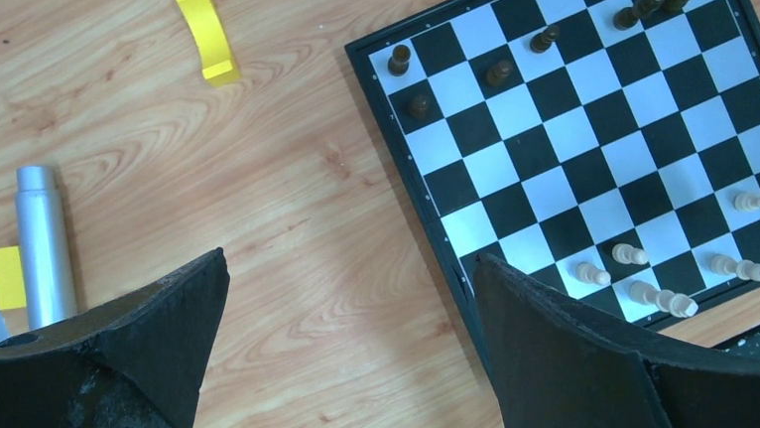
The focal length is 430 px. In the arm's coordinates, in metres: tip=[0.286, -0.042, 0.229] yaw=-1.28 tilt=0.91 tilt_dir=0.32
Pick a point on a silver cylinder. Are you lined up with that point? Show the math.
Silver cylinder: pixel (44, 245)
Where the gripper would land if lowered vertically: (359, 235)
Error right in the picture ~ -0.252 m
Error up in the picture ~ -0.011 m
Picture right, in the arm's axes = (cos(yaw), sin(yaw)) = (cos(-1.28), sin(-1.28)) = (0.287, -0.958)
Picture up, in the arm's axes = (-sin(yaw), cos(yaw)) = (0.958, 0.287)
Move = error right * picture right + error up * picture up = -0.252 * (0.287, -0.958) + (-0.011) * (0.958, 0.287) = (-0.083, 0.238) m
Target = tip + move = (0.286, -0.042) + (-0.083, 0.238) = (0.203, 0.196) m
Distance to move = sqrt((-0.083)**2 + 0.238**2) = 0.252 m
Lined up (within 0.02 m)? 0.252 >= 0.02, so no
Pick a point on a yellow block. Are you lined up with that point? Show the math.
Yellow block: pixel (5, 262)
Where the gripper would land if lowered vertically: (359, 235)
Error right in the picture ~ -0.287 m
Error up in the picture ~ -0.025 m
Picture right, in the arm's axes = (cos(yaw), sin(yaw)) = (cos(-1.28), sin(-1.28)) = (0.287, -0.958)
Picture up, in the arm's axes = (-sin(yaw), cos(yaw)) = (0.958, 0.287)
Move = error right * picture right + error up * picture up = -0.287 * (0.287, -0.958) + (-0.025) * (0.958, 0.287) = (-0.106, 0.268) m
Target = tip + move = (0.286, -0.042) + (-0.106, 0.268) = (0.180, 0.226) m
Distance to move = sqrt((-0.106)**2 + 0.268**2) = 0.288 m
Lined up (within 0.02 m)? 0.288 >= 0.02, so no
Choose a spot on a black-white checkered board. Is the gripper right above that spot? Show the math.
Black-white checkered board: pixel (592, 156)
Where the gripper would land if lowered vertically: (359, 235)
Error right in the picture ~ 0.189 m
Error up in the picture ~ 0.067 m
Picture right, in the arm's axes = (cos(yaw), sin(yaw)) = (cos(-1.28), sin(-1.28)) = (0.287, -0.958)
Picture up, in the arm's axes = (-sin(yaw), cos(yaw)) = (0.958, 0.287)
Move = error right * picture right + error up * picture up = 0.189 * (0.287, -0.958) + 0.067 * (0.958, 0.287) = (0.118, -0.162) m
Target = tip + move = (0.286, -0.042) + (0.118, -0.162) = (0.404, -0.204) m
Distance to move = sqrt(0.118**2 + (-0.162)**2) = 0.200 m
Lined up (within 0.02 m)? 0.200 >= 0.02, so no
